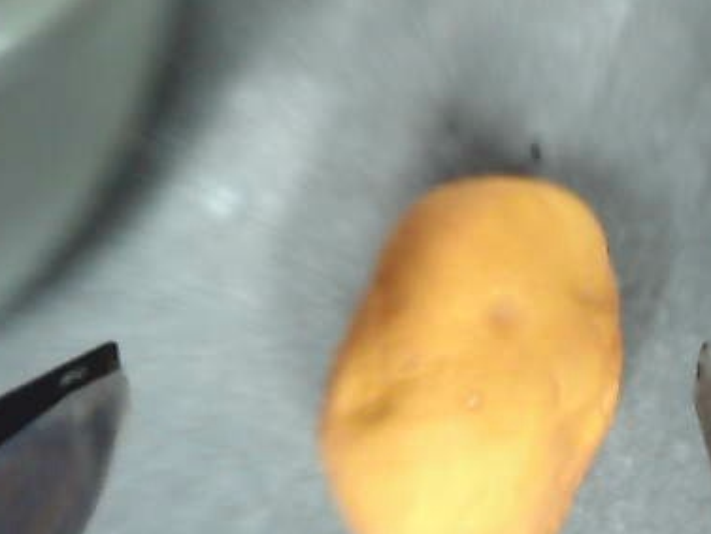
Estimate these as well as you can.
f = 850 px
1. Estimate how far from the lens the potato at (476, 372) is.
The depth is 17.6 centimeters.
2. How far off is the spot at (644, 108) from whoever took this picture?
I'd estimate 22.6 centimeters.
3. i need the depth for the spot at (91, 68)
Roughly 19.2 centimeters.
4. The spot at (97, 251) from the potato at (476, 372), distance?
approx 12.5 centimeters
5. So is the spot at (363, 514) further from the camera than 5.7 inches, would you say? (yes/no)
yes
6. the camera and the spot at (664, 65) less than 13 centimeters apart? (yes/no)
no
